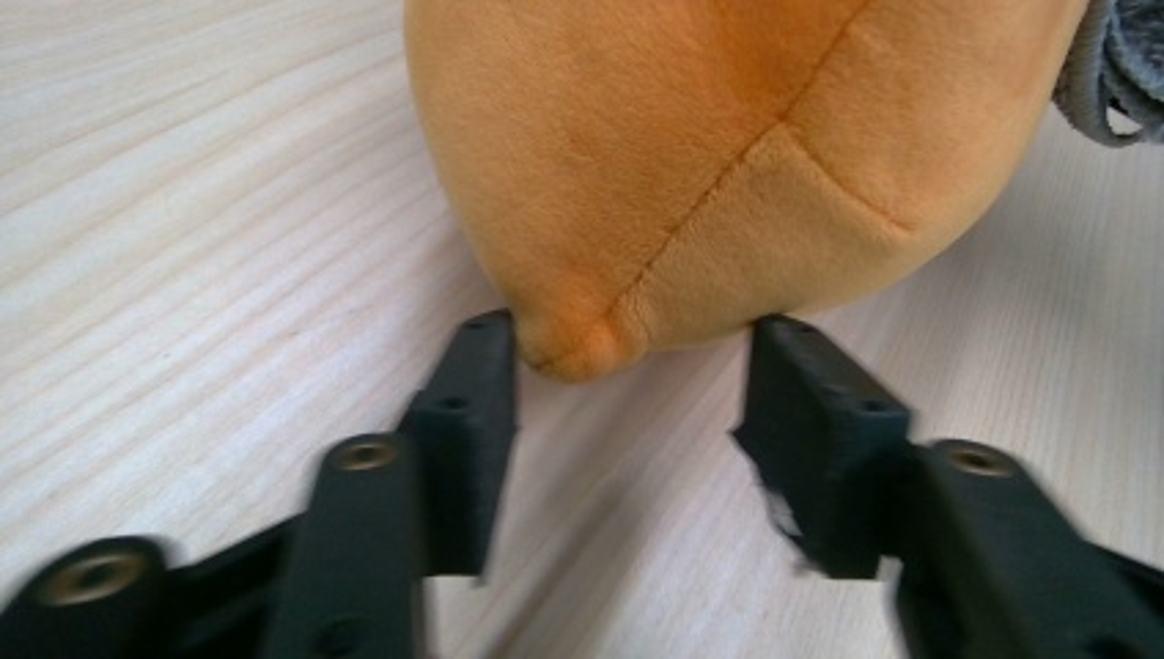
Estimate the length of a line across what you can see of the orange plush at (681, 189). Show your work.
Real size ≈ 9.1 cm
Opposite edges: (446, 189), (1000, 189)
Size in the image = 1000 - 446 = 554 px
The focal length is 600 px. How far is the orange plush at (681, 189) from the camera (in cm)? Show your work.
Depth = focal length × real size / size in the image = 600 × 9.1 / 554 = 9.9 cm
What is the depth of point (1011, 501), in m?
0.060
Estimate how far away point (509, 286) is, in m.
0.096
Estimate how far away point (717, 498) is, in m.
0.131
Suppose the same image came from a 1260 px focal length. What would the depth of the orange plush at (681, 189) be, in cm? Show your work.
Depth = focal length × real size / size in the image = 1260 × 9.1 / 554 = 20.7 cm
